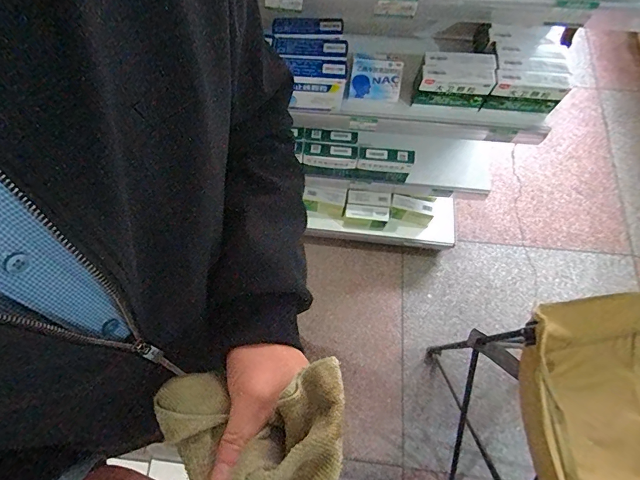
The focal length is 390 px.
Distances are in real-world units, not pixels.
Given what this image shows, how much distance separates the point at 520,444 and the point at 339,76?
119.9cm

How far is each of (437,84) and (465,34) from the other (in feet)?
0.819

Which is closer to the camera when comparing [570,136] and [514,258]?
[514,258]

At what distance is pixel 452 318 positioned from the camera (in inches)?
54.06

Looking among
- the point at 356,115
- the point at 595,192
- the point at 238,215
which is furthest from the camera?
the point at 595,192

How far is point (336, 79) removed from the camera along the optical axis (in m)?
0.782

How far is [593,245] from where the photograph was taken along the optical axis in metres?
1.509

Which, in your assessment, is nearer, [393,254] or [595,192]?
[393,254]

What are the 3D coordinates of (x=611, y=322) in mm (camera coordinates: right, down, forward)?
(708, 202, 1043)

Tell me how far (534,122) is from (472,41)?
254 mm

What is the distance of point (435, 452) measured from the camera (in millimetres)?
1227

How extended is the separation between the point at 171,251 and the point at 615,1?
73.2 cm

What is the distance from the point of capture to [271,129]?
338 mm

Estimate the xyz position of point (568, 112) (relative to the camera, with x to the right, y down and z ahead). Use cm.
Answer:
(98.7, -51.1, 168.2)

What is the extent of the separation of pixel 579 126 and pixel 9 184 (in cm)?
194.8

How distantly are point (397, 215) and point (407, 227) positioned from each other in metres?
0.060

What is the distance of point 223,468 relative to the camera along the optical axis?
0.740 feet

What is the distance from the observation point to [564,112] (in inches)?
66.24

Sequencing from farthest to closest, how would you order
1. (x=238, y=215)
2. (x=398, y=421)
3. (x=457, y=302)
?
(x=457, y=302)
(x=398, y=421)
(x=238, y=215)

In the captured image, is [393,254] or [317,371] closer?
[317,371]

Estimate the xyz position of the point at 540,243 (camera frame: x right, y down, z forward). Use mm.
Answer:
(786, 12, 1500)

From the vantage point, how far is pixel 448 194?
3.669ft

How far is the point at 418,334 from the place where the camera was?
134.6cm
